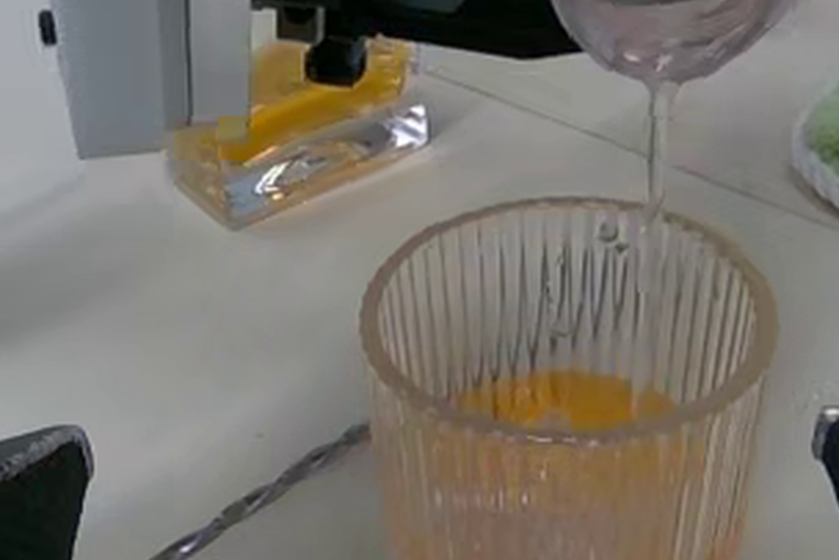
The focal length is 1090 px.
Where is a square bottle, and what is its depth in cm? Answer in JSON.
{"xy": [291, 125], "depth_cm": 38.1}
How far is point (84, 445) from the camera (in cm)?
10.2
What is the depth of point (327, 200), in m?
0.396
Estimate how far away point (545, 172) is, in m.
0.396
